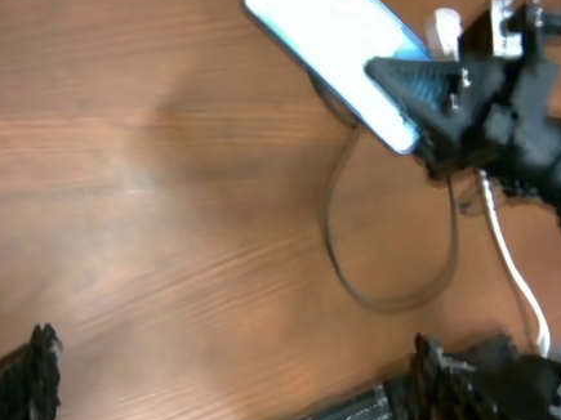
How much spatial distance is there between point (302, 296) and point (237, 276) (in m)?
0.089

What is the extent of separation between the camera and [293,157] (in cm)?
53.4

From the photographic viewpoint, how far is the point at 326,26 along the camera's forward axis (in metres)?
0.298

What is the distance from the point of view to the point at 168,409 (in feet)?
1.360

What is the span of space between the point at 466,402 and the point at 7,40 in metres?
0.478

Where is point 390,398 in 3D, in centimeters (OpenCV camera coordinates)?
(13.3, 23.2, 52.5)

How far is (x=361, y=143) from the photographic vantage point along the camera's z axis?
0.594m

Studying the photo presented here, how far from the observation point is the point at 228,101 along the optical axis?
1.641 ft

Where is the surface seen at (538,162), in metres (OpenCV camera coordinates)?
(0.170, -0.031, 0.294)

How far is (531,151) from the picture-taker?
29.0 centimetres

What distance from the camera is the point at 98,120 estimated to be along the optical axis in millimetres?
421

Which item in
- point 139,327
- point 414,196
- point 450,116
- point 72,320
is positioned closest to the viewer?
point 450,116

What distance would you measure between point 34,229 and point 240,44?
32.4cm

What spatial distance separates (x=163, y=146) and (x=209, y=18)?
0.176 metres

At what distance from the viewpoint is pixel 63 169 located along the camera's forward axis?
397 mm

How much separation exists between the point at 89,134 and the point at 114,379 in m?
0.247

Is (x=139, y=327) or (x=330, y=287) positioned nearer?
(x=139, y=327)

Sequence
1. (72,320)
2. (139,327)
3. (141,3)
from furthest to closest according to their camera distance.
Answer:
(141,3)
(139,327)
(72,320)

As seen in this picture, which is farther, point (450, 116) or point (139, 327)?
point (139, 327)

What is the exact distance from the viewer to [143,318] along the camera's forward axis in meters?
0.415

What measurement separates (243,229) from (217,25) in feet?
0.829

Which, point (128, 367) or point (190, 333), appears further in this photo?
point (190, 333)

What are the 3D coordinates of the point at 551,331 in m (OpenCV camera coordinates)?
(0.450, 0.204, 0.741)
